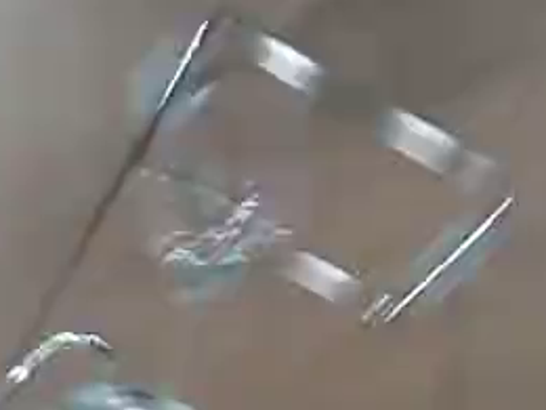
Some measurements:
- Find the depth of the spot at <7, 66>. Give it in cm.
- 47.5 cm
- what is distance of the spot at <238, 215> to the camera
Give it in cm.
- 51.4 cm
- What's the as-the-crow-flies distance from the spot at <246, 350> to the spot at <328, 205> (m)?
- 0.145 m
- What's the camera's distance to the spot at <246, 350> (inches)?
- 23.1 in
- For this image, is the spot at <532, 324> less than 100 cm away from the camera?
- yes
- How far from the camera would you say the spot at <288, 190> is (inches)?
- 19.6 in
